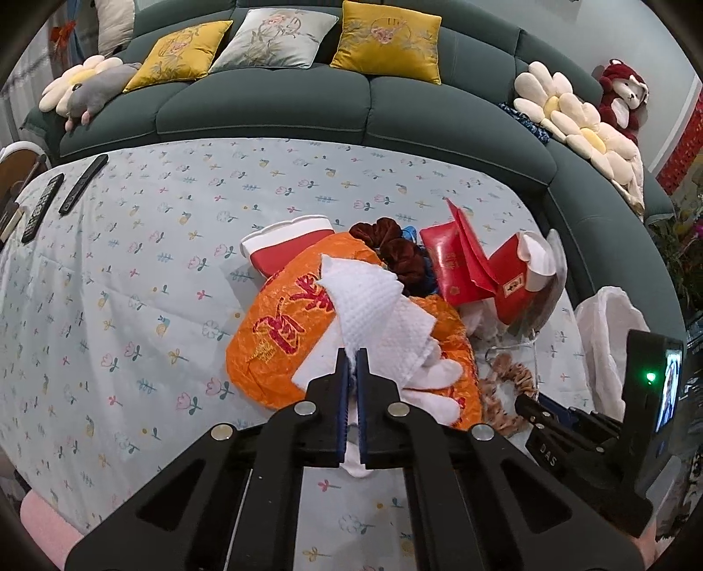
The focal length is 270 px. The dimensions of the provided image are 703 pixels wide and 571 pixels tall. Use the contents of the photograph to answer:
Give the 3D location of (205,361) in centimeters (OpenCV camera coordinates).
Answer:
(-11.9, 6.1, 18.9)

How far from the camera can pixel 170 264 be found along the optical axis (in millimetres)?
229

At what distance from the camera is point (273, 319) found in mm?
171

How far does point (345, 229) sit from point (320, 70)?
32.32 inches

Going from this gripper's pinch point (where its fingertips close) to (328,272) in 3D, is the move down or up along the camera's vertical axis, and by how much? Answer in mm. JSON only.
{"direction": "up", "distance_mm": 42}

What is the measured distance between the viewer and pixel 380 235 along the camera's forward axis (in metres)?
0.248

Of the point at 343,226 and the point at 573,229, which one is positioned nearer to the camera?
the point at 343,226

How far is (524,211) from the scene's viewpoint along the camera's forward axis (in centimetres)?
36.8

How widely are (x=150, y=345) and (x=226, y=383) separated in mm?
82

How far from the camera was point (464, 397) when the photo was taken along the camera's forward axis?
7.07 inches

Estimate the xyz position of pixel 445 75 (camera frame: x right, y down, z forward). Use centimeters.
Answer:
(40.2, -90.8, 86.0)

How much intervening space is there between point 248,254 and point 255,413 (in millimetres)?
129

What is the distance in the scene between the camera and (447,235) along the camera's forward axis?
0.244 metres

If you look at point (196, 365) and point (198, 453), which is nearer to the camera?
point (198, 453)

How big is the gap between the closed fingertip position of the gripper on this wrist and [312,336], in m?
0.045

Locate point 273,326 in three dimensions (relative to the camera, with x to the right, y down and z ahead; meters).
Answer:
(-0.051, 0.027, 0.168)

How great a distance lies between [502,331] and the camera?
0.230 meters

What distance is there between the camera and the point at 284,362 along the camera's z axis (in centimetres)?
16.0

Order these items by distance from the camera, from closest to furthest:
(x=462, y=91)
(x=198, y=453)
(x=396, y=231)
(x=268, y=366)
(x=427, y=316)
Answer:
1. (x=198, y=453)
2. (x=268, y=366)
3. (x=427, y=316)
4. (x=396, y=231)
5. (x=462, y=91)

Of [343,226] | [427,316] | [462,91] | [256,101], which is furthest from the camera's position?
[462,91]

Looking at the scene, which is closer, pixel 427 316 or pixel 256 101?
pixel 427 316

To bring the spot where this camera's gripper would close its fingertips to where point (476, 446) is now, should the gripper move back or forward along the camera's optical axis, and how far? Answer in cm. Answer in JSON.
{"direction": "back", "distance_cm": 7.0}

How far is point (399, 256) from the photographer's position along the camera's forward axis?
0.233 meters

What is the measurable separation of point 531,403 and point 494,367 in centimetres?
5.3

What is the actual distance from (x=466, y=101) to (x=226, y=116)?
805 mm

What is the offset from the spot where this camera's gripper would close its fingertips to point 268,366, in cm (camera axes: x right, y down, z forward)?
(-5.3, 1.6, 2.8)

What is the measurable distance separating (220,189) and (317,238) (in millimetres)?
168
